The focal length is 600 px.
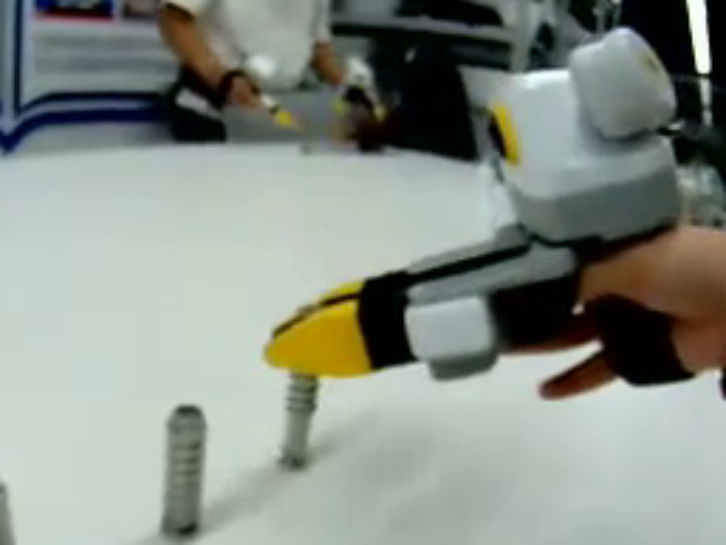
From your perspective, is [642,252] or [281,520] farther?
[281,520]

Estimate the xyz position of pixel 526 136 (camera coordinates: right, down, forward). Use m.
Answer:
(0.064, -0.051, 0.219)

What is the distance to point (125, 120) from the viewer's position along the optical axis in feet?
8.045

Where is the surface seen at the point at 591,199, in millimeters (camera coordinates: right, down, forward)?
(86, -27, 209)

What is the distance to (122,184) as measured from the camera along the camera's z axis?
848mm

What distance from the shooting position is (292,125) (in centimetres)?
160.3

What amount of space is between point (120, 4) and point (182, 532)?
2.555m

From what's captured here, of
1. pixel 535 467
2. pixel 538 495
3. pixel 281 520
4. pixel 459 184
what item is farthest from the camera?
pixel 459 184

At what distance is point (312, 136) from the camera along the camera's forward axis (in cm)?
168.1

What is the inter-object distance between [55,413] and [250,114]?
1.329 metres

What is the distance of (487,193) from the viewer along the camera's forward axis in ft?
4.209

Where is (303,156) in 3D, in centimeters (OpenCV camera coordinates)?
(-13.2, -27.1, 139.1)

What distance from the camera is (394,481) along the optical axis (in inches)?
11.13

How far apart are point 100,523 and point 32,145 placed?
2322mm

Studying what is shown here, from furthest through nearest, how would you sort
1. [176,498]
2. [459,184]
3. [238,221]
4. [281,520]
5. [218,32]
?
[218,32], [459,184], [238,221], [281,520], [176,498]

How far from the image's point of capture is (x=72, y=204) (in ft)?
2.281

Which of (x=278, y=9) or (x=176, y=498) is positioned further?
(x=278, y=9)

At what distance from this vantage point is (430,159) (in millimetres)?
1734

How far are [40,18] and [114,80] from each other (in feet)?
1.487

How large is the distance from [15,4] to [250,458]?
228.8cm

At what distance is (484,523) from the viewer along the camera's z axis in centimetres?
26.3

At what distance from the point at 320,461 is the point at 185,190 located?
646mm
